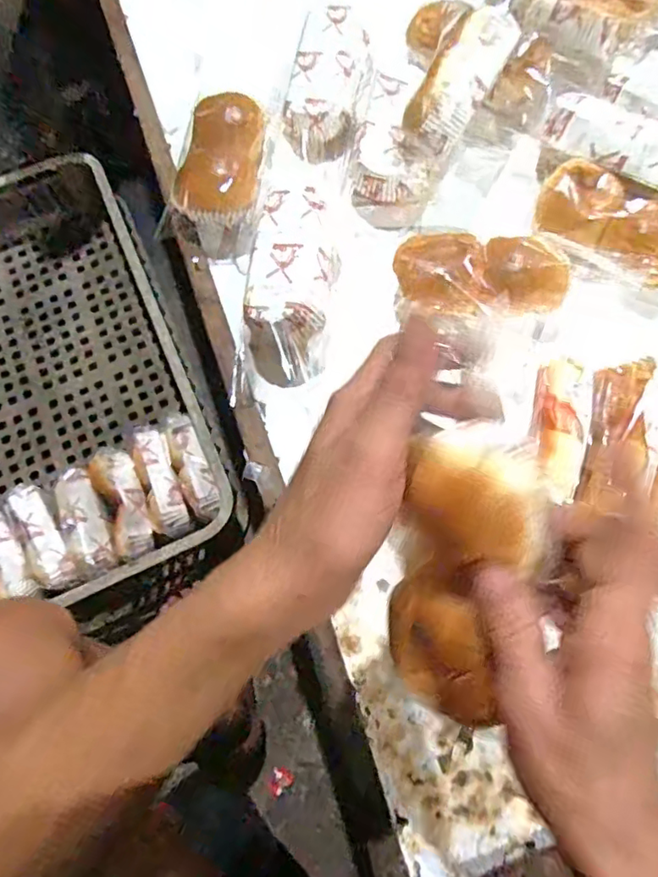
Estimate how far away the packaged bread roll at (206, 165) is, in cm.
52.4
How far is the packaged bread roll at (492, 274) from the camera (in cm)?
48.9
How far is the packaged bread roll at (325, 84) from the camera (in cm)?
55.9
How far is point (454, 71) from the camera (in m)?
0.458
